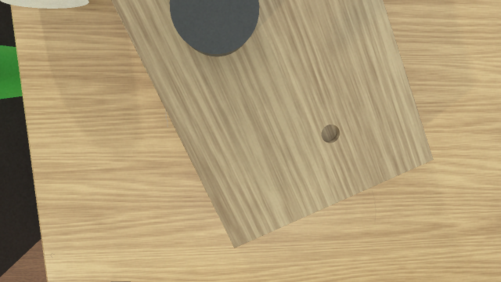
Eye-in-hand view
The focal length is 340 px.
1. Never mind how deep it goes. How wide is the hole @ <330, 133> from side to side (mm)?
13mm
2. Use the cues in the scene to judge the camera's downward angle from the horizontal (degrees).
77°
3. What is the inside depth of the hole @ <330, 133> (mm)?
7mm
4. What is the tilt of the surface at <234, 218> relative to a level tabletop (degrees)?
0°
